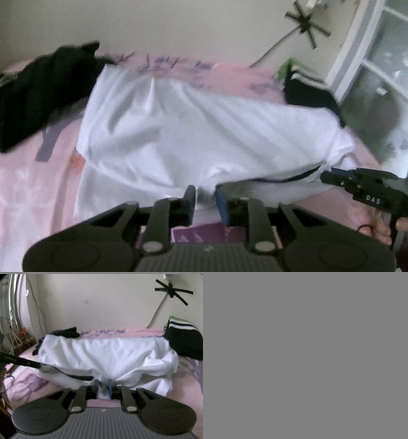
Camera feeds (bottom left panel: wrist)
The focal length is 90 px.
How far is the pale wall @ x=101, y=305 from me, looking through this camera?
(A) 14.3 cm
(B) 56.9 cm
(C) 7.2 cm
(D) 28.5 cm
(B) 56.9 cm
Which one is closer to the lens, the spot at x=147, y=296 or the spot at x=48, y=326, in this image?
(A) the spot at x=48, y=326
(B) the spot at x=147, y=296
(B) the spot at x=147, y=296
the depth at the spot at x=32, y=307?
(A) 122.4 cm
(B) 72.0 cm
(B) 72.0 cm
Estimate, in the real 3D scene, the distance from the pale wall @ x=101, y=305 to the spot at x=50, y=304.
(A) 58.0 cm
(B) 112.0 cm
(A) 58.0 cm
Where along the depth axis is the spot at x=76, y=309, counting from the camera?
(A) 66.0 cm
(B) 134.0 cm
(A) 66.0 cm
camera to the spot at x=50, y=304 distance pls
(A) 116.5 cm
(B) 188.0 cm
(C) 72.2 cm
(C) 72.2 cm
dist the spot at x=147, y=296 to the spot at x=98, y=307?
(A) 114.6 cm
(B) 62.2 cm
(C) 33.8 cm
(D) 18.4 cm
(C) 33.8 cm
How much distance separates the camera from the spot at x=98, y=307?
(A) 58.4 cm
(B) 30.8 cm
(A) 58.4 cm
